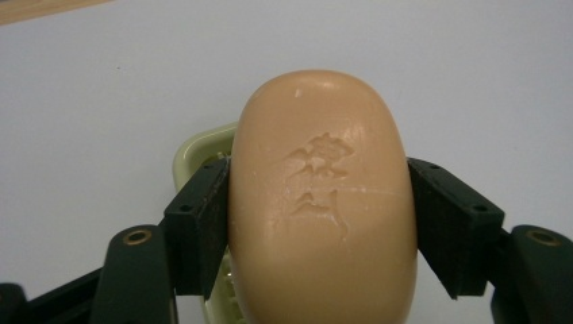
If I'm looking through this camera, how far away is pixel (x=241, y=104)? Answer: 20.9 centimeters
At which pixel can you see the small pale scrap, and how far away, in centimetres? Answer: no small pale scrap in view
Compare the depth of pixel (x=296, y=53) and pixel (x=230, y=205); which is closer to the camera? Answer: pixel (x=230, y=205)
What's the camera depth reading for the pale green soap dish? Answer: 15.6 centimeters
